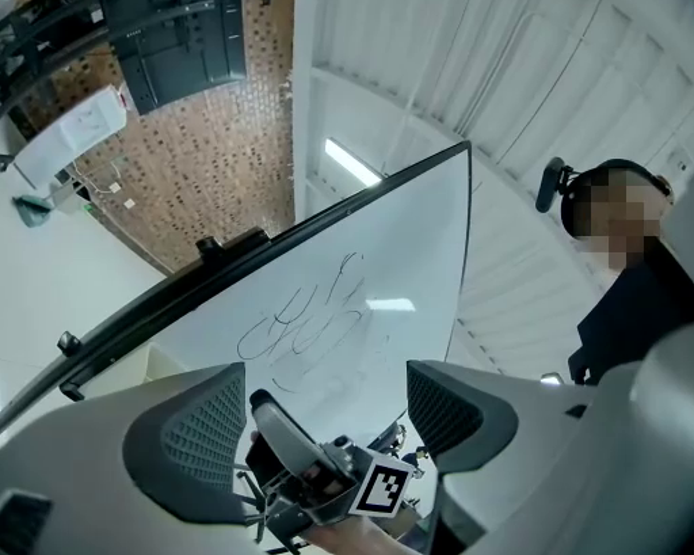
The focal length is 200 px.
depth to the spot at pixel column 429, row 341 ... 74.5 cm
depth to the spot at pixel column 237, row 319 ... 22.2 cm
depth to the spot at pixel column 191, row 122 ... 127.2 cm
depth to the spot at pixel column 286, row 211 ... 344.6 cm
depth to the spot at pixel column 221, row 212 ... 241.2 cm
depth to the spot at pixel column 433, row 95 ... 124.7 cm
